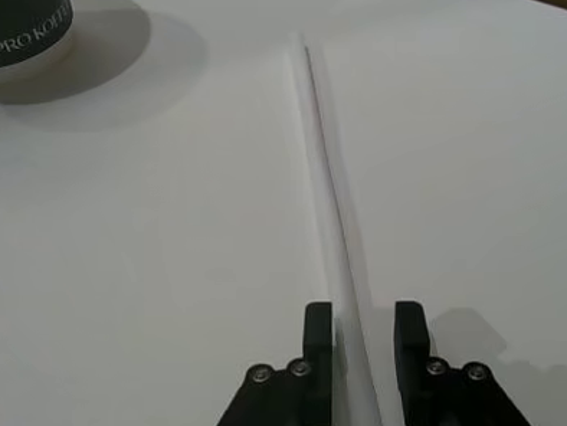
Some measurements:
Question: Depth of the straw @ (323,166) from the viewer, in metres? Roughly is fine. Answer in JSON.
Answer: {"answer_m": 0.23}

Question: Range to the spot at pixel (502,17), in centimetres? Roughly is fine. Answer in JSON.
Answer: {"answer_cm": 29}

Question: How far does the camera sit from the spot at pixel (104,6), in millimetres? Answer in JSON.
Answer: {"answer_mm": 325}

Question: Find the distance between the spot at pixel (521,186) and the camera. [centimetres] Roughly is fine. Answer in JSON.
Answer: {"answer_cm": 22}

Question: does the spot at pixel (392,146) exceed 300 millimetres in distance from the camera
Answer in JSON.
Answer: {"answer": false}

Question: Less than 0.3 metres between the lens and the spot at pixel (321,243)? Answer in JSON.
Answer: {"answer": true}

